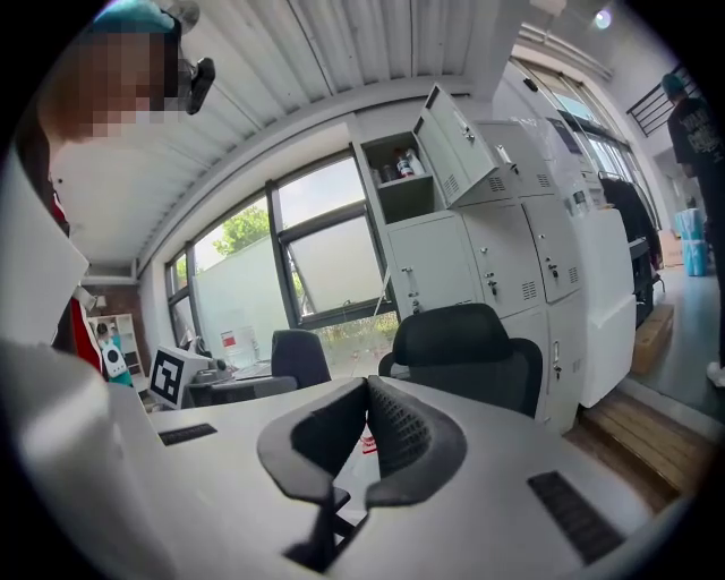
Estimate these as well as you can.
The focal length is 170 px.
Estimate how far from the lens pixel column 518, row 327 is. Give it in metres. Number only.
0.55
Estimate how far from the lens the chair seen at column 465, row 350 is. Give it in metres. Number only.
0.46
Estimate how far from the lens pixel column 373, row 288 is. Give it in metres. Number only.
1.50
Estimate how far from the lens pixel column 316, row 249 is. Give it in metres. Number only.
1.54
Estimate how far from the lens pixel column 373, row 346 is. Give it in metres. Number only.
1.45
